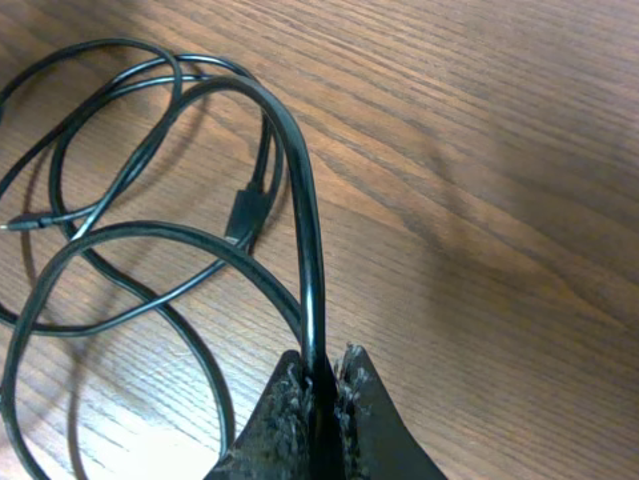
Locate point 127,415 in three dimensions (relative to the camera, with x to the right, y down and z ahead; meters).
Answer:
(-0.094, 0.085, 0.208)

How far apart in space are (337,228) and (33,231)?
0.17 meters

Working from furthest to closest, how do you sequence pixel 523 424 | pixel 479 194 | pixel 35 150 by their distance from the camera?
pixel 35 150 → pixel 479 194 → pixel 523 424

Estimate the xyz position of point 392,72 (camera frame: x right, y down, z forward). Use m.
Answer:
(0.042, -0.096, 0.247)

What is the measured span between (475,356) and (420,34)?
0.599 feet

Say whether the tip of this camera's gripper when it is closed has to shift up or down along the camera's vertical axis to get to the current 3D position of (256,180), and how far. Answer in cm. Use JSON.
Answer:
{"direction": "up", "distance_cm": 6.6}

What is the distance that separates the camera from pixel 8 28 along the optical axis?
27.1 centimetres

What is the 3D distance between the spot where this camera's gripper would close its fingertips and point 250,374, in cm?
12.3

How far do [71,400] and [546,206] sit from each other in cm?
25.9

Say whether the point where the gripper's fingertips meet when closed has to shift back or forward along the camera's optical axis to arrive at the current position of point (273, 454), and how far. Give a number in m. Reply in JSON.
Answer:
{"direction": "back", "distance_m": 0.035}

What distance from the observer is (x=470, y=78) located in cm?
24.3

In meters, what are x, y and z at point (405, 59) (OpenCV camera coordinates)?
(0.049, -0.104, 0.248)

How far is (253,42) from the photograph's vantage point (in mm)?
258

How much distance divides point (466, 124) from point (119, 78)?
0.20 meters

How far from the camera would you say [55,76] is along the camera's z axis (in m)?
0.26

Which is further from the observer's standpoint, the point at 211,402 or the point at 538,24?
the point at 538,24

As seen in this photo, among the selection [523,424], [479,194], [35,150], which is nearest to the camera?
[523,424]

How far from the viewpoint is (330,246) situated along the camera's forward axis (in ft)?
0.73

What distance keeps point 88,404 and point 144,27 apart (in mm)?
220

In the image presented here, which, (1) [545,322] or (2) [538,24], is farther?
(2) [538,24]

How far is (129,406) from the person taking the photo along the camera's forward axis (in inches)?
8.23

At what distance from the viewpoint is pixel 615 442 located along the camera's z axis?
19.3 cm

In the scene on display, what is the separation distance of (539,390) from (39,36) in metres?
0.35

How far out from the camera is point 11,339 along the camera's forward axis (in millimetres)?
219

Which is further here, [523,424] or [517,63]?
[517,63]

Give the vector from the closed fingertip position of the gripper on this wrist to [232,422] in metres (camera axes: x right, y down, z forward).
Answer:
(-0.040, 0.052, 0.109)

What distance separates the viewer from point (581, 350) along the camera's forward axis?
204 millimetres
